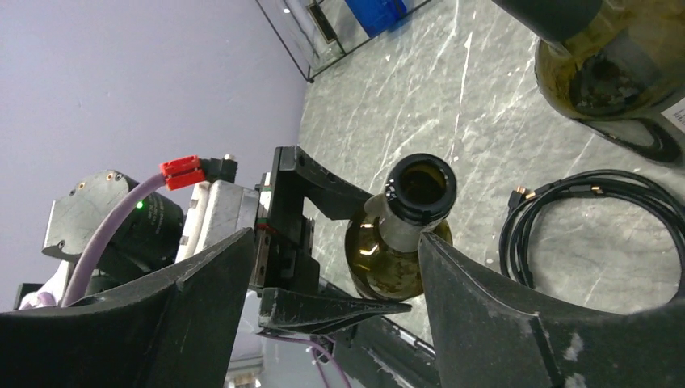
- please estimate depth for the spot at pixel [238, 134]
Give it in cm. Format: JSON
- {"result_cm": 83.7}
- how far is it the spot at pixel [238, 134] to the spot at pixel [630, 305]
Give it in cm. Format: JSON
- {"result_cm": 77.6}
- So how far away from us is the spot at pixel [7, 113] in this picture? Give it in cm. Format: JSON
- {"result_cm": 61.4}
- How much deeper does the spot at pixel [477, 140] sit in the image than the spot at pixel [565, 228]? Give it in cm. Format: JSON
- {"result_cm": 10.0}
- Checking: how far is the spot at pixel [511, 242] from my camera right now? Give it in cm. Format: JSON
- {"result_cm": 38.0}
